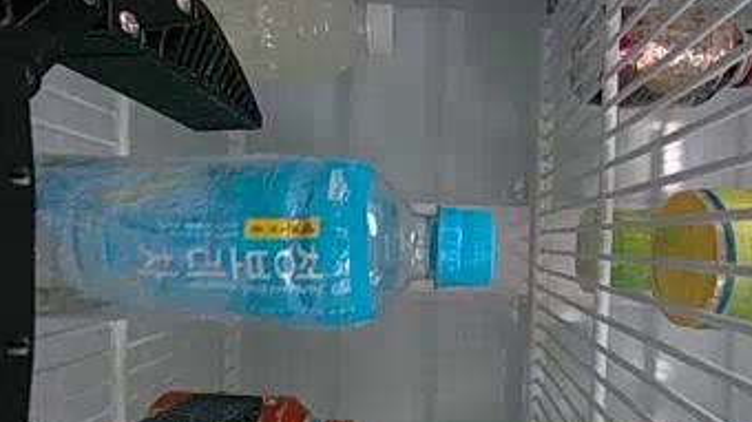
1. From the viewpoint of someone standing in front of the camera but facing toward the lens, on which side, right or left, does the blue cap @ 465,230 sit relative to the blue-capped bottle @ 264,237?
left
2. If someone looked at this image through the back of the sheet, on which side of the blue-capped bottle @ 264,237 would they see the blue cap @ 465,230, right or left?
left
